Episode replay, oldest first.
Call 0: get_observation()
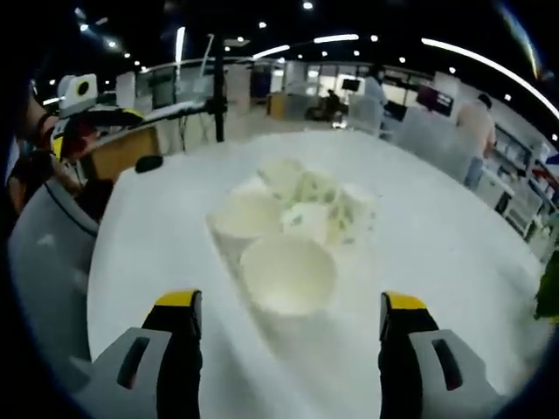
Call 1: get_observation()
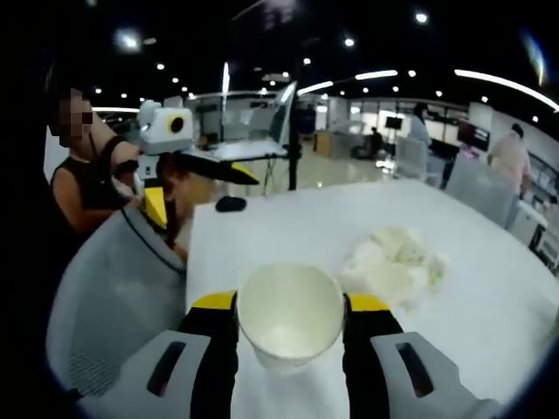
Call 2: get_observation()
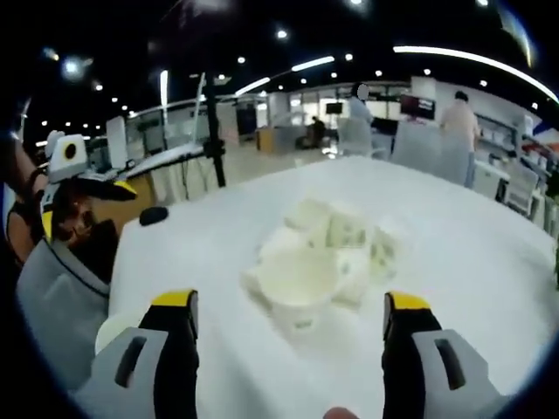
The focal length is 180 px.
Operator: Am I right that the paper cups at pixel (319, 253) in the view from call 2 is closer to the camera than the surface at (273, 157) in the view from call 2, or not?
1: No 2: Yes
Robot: 2
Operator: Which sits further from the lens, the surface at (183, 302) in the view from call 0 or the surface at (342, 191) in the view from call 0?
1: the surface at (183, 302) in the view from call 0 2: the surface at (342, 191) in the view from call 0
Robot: 2
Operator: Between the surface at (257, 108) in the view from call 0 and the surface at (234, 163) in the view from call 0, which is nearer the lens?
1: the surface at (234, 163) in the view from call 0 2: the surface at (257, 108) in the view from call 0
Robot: 1
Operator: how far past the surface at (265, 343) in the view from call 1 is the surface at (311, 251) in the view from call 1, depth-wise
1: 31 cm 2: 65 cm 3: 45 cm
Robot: 1
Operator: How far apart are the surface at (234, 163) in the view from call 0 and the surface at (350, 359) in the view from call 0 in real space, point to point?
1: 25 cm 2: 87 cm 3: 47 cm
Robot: 3
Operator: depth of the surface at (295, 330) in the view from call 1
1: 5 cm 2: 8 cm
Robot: 2
